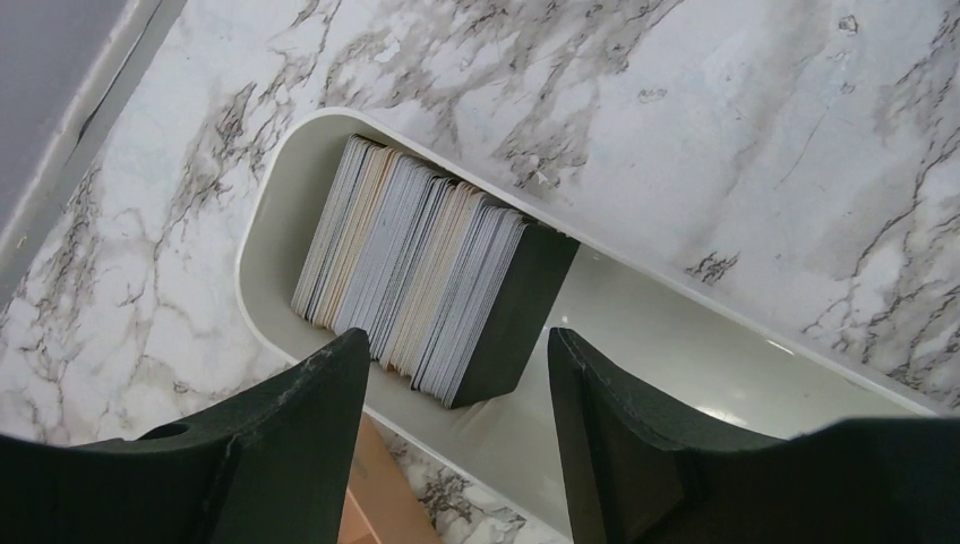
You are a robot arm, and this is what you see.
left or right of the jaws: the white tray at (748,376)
right
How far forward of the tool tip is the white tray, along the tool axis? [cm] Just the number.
2.4
